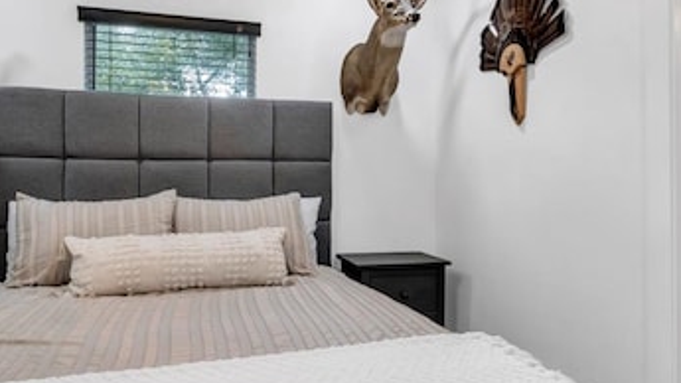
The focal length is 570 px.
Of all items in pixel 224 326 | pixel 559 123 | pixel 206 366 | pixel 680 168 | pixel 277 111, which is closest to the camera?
pixel 206 366

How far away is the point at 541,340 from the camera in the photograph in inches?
109

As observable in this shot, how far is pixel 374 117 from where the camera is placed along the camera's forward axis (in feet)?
11.7

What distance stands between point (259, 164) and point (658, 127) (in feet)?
6.56

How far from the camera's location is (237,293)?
2289 mm

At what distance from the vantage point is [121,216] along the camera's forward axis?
265 centimetres

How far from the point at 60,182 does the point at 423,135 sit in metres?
2.14

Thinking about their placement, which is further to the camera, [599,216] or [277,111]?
[277,111]

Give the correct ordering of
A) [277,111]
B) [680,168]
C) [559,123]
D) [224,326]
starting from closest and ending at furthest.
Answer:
[224,326] < [680,168] < [559,123] < [277,111]

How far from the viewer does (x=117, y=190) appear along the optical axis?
3.02 m

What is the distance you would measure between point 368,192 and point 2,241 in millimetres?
2015

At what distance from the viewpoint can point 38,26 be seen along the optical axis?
3.03 m

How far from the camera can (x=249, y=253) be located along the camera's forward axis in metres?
2.46

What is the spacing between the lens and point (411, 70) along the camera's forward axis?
12.0 feet

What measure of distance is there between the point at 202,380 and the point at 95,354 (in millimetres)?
431

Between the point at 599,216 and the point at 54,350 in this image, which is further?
the point at 599,216

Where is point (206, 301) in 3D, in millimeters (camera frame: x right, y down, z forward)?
(-503, 409, 2131)

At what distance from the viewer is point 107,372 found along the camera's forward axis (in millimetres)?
1287

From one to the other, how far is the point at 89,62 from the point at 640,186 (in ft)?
9.04

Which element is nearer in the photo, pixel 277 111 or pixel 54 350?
pixel 54 350

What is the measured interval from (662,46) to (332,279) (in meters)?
1.60

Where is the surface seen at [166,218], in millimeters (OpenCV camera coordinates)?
(-839, 129, 2750)

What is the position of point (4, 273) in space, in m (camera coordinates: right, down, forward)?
(-1.69, 0.41, 2.86)
